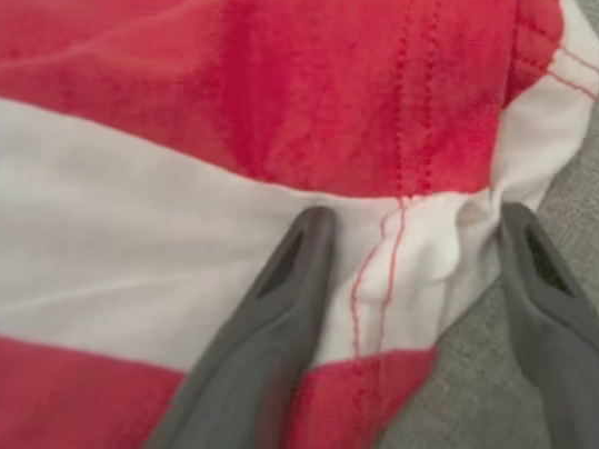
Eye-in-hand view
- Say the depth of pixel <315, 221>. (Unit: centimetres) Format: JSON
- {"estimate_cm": 10.2}
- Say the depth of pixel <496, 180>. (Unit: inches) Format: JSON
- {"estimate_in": 4.0}
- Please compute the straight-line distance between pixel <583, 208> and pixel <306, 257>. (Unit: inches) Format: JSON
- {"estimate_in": 2.1}
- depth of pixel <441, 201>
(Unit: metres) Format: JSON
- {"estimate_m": 0.100}
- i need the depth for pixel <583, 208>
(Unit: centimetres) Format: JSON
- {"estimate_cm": 9.5}
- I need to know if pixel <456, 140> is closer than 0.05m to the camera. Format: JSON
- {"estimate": false}
